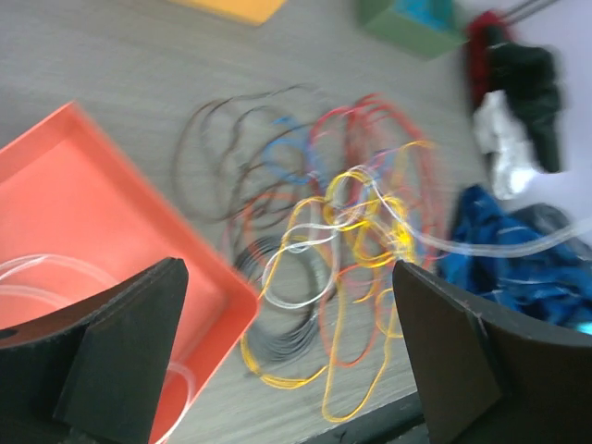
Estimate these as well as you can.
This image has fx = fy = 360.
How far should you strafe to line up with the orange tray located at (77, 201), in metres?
0.165 metres left
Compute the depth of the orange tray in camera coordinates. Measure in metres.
About 0.277 metres
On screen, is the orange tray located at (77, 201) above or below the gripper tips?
Above
